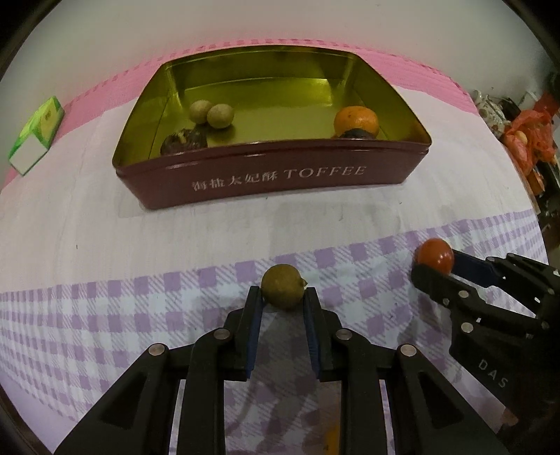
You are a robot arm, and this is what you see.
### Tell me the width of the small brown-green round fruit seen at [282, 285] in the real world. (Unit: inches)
Around 0.9 in

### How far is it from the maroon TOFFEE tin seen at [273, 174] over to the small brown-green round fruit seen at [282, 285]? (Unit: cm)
Around 7.0 cm

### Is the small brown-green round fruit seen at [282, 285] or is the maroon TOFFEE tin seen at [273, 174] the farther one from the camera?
The maroon TOFFEE tin

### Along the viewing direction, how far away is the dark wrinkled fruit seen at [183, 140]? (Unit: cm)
Around 13.9 cm

